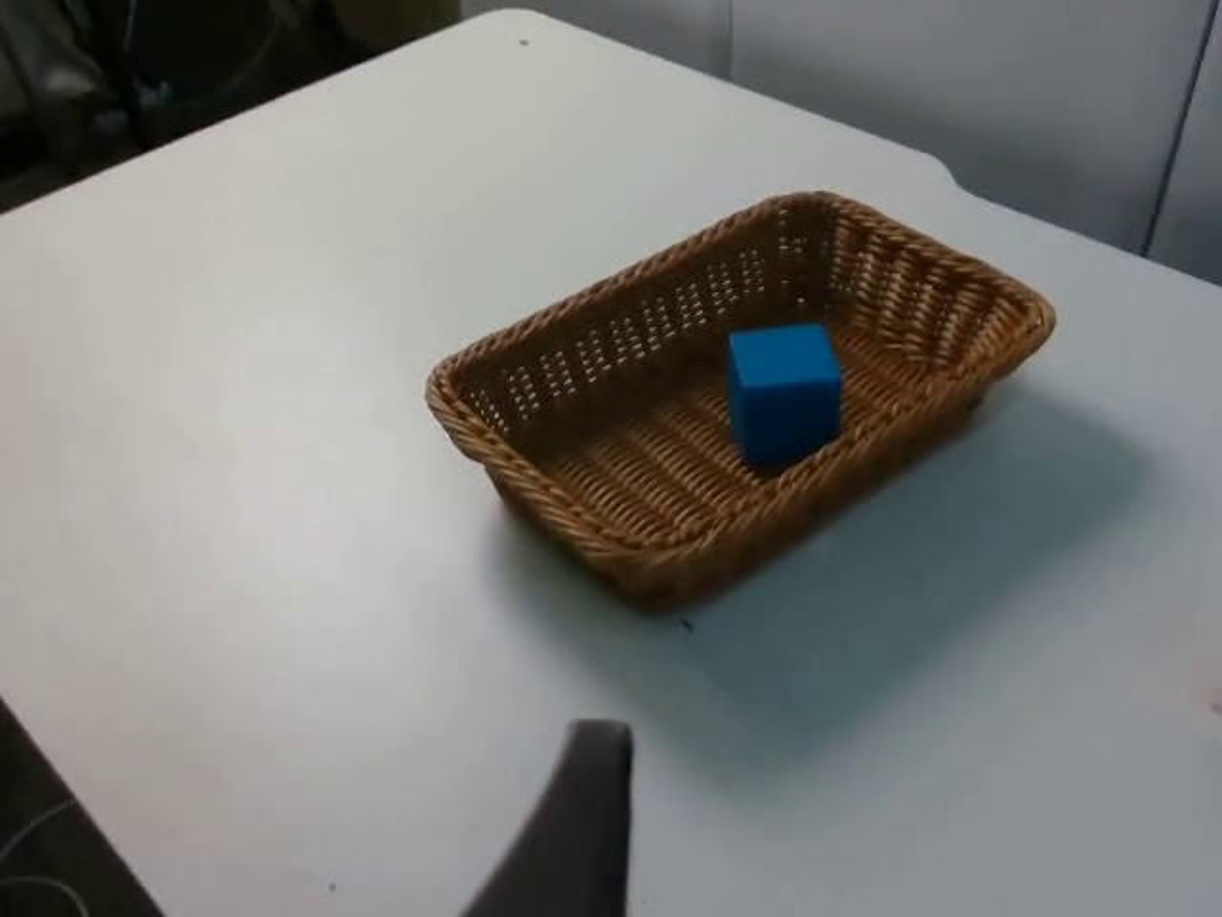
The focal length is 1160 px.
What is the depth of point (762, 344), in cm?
59.7
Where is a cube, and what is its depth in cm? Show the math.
Location: (783, 392)
Opposite edges: (728, 403), (840, 390)
Size in pixels = √((840 - 728)² + (403 - 390)²) = 113 px
True size ≈ 5.8 cm
Depth = focal length · true size / size in pixels = 1160 · 5.8 / 113 = 59.5 cm
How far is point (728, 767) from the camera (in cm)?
48.3
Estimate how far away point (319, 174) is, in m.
0.88
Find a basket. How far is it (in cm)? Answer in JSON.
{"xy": [575, 409], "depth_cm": 64.0}
